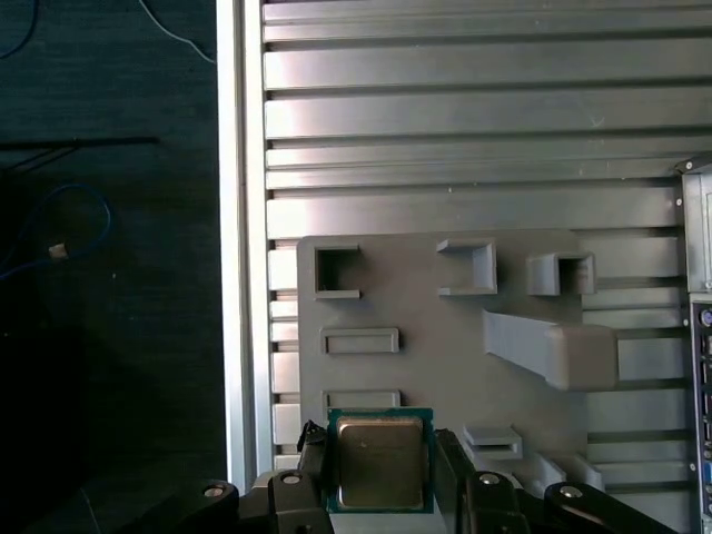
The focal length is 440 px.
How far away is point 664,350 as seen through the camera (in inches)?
13.39

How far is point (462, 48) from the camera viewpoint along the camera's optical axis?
350mm

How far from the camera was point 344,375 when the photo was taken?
0.335 metres

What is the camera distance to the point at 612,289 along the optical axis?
343 millimetres

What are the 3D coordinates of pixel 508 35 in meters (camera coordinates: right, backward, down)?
(0.123, -0.350, -0.191)

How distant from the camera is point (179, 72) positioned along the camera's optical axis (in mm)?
1231

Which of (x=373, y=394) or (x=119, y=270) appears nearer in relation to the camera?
(x=373, y=394)

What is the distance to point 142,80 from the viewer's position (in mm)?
1233

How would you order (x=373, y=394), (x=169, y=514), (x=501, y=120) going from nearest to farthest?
(x=169, y=514), (x=373, y=394), (x=501, y=120)

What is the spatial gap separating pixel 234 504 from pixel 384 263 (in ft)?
0.817

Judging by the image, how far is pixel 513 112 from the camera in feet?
1.142

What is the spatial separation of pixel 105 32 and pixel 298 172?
1.269 meters

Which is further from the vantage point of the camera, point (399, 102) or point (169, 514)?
point (399, 102)

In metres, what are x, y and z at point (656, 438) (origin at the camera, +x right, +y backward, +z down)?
(0.234, -0.338, 0.130)

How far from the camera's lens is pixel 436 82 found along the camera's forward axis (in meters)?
0.350

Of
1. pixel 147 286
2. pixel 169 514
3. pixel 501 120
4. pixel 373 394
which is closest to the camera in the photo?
pixel 169 514

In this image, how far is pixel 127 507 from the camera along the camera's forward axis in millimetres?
1196

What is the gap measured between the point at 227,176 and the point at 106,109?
1.141m

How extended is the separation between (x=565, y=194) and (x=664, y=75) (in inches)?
4.96

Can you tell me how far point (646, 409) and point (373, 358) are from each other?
0.217 metres

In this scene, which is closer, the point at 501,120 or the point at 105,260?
the point at 501,120

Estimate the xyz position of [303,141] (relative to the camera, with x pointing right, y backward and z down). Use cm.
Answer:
(-4.2, -35.0, -10.4)

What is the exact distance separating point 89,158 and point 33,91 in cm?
25.0
